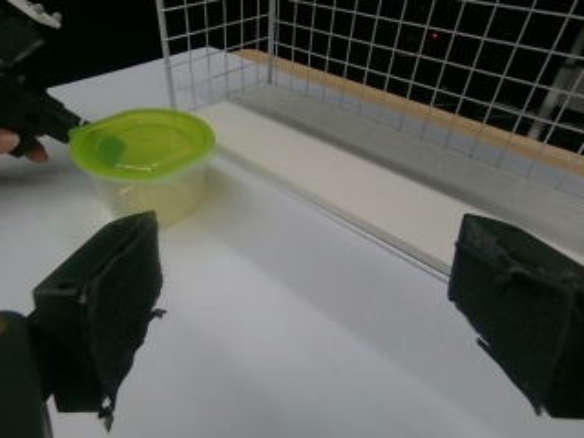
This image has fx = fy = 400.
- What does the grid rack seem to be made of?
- White-coated metal wire
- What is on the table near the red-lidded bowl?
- The bowl's lid is actually green, and near it on the table is a white wire rack.
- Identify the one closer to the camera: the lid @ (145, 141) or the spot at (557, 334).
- The spot at (557, 334)
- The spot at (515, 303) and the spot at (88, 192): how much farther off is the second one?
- About 0.26 metres
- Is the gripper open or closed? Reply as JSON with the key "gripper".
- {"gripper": "open"}
